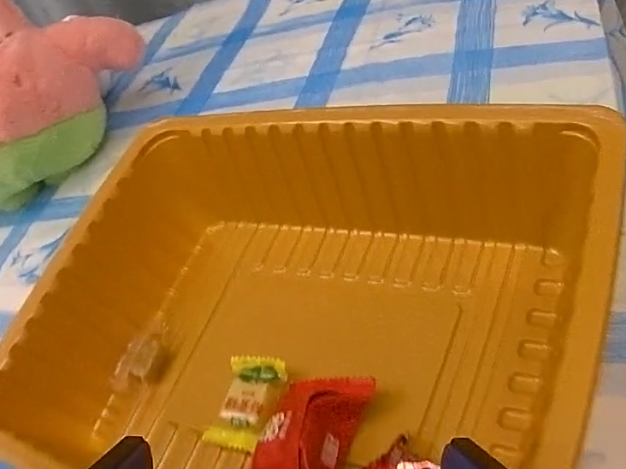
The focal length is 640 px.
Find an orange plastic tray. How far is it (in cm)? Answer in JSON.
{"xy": [428, 250], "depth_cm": 31.6}
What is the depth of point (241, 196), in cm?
36.9
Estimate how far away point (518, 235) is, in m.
0.290
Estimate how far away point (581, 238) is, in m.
0.227
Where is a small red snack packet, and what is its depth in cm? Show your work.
Position in the image: (305, 439)
Endpoints: (262, 434), (344, 457)
Span in the image = sqrt((344 - 262)^2 + (457 - 434)^2) = 85 px
Physical span: about 3.5 cm
Distance from the camera = focal length * physical span / span in the image = 640 * 3.5 / 85 = 26.4 cm
